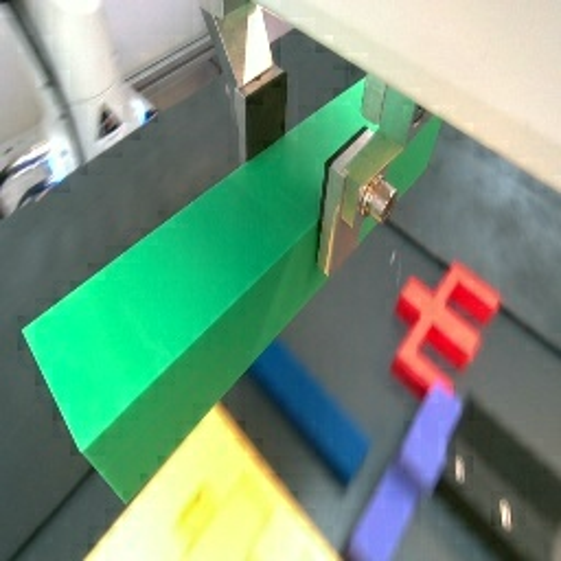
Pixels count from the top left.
the spot at (x=95, y=84) depth:
44.8 centimeters.
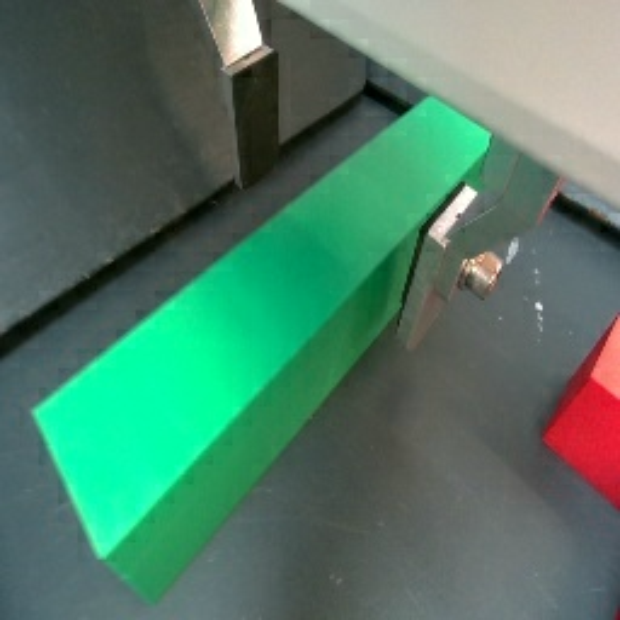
the spot at (x=342, y=180) depth:
14.6 centimeters.
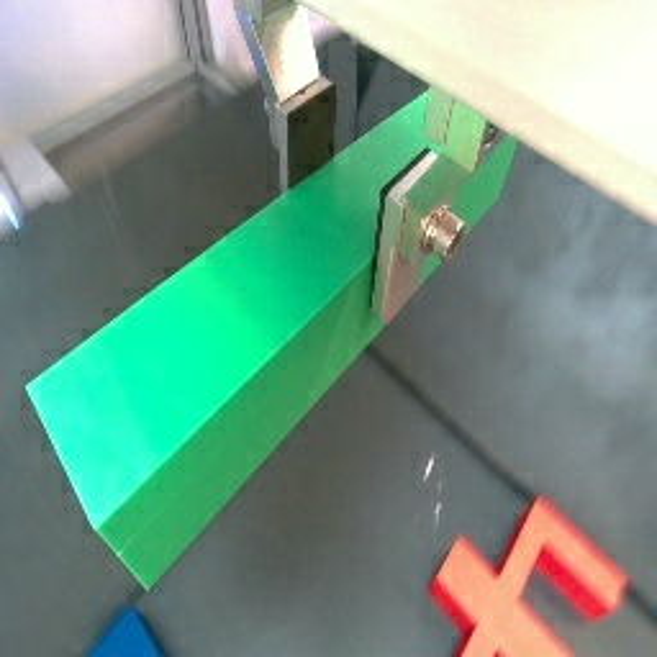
the spot at (x=52, y=547) depth:
26.5 centimeters.
